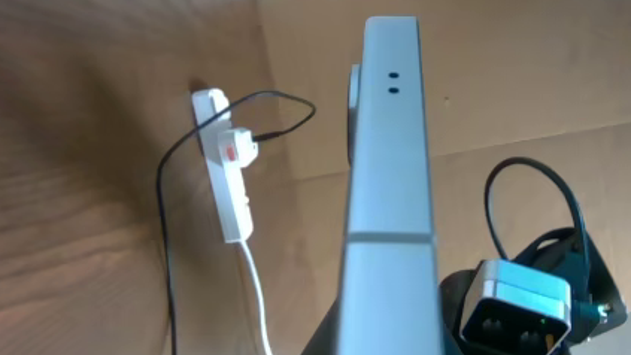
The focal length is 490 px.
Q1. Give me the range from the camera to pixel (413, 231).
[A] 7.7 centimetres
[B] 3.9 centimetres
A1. [A]

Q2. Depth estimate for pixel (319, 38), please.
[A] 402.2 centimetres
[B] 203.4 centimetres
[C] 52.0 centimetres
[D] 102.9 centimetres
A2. [D]

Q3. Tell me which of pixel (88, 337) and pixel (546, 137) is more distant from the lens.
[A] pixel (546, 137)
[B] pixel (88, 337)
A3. [A]

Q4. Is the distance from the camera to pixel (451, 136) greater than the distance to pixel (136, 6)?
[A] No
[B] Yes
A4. [B]

